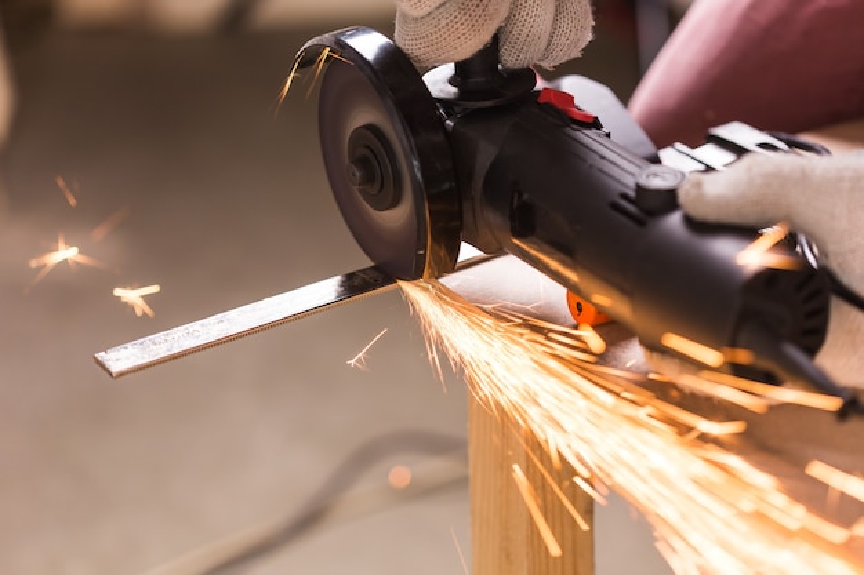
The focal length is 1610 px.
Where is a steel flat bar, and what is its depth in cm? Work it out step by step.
Position in the image: (243, 321)
Endpoints: (100, 366), (387, 275)
Size in the image = √((387 − 100)² + (366 − 275)²) = 301 px
Real size ≈ 15.3 cm
Distance = focal length × real size ÷ size in the image = 1610 × 15.3 ÷ 301 = 81.8 cm
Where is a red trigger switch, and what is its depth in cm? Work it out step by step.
Position in the image: (566, 105)
Endpoints: (540, 91), (595, 122)
Size in the image = √((595 − 540)² + (122 − 91)²) = 63 px
Real size ≈ 3.1 cm
Distance = focal length × real size ÷ size in the image = 1610 × 3.1 ÷ 63 = 79.2 cm
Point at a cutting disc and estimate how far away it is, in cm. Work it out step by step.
Position in the image: (388, 156)
Endpoints: (352, 29), (424, 275)
Size in the image = √((424 − 352)² + (275 − 29)²) = 256 px
Real size ≈ 12.9 cm
Distance = focal length × real size ÷ size in the image = 1610 × 12.9 ÷ 256 = 81.1 cm
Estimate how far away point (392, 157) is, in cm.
80.6
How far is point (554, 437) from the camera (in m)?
0.800
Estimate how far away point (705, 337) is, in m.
0.688
